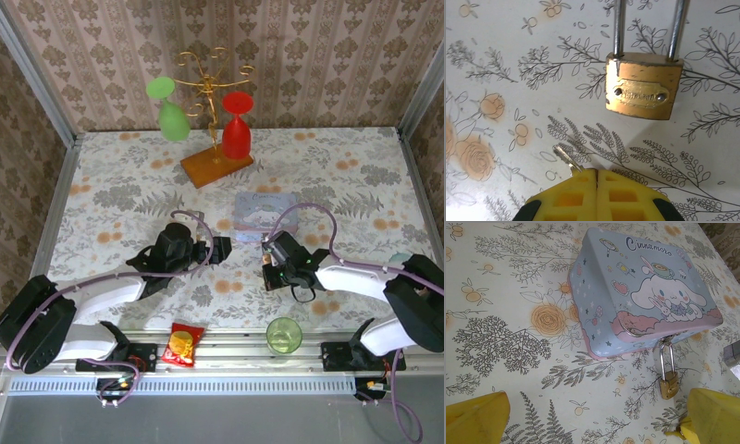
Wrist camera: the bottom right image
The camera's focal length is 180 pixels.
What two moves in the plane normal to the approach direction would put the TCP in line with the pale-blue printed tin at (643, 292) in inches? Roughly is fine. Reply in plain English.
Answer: Correction is 2 in to the right and 1 in up.
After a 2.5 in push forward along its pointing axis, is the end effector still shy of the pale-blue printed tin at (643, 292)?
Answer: yep
